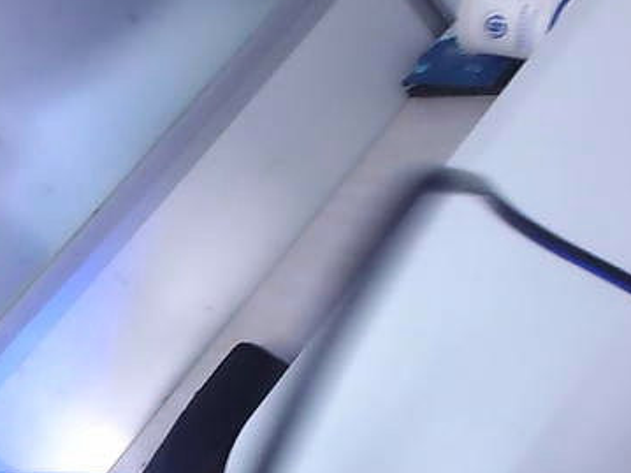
Q: Depth reading at the cup @ (512, 7)?
A: 63.8 cm
Q: In this photo, does pixel (368, 234) lie less than 30 cm from the point the shot was taken from?
A: no
Q: How far back from the lens is pixel (345, 90)?
A: 77.1 cm
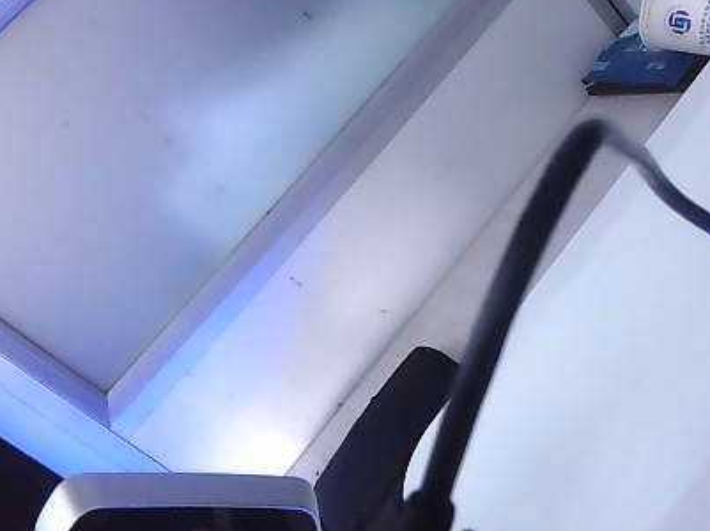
Q: Depth reading at pixel (13, 135)?
A: 61.6 cm
Q: In this photo, does pixel (558, 407) lie less than 62 cm from the point the shot was taken from?
A: yes
Q: How far back from the lens is pixel (41, 317)?
A: 64.8 cm
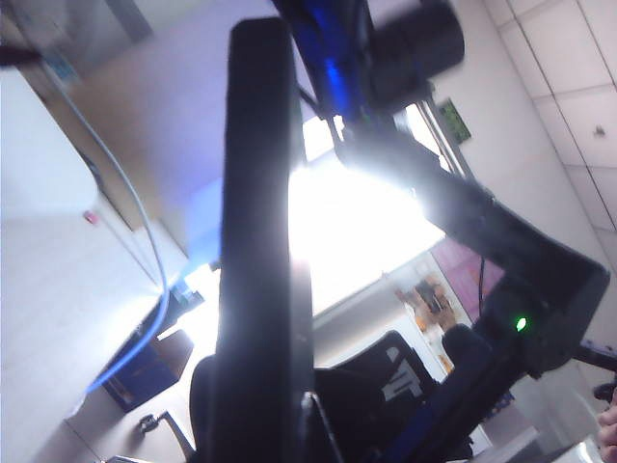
Q: Depth reading at the drive @ (255, 242)?
A: 7.7 cm
Q: In this photo, does pixel (552, 198) lie less than 200 cm from the point the shot was taken from?
A: no
Q: How far back from the lens is pixel (63, 130)?
A: 55.9 cm
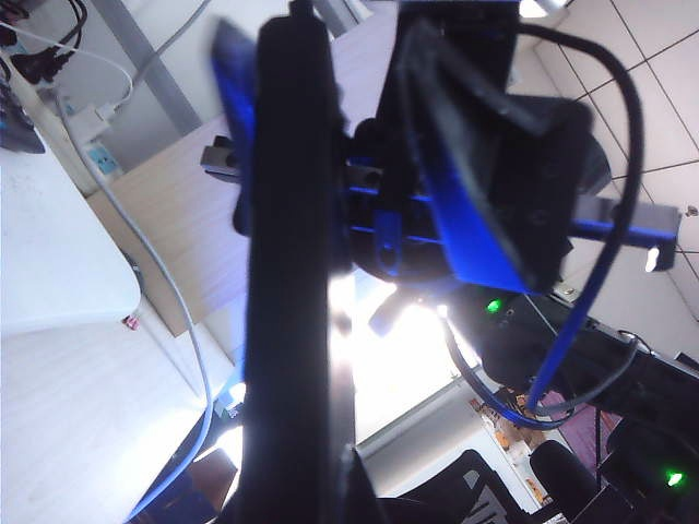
Q: Depth reading at pixel (495, 449)?
A: 285.5 cm
Q: In this photo, does pixel (104, 296) lie less than 20 cm from the point the shot was taken from?
A: no
Q: How far back from the lens is pixel (410, 359)?
A: 294.9 cm
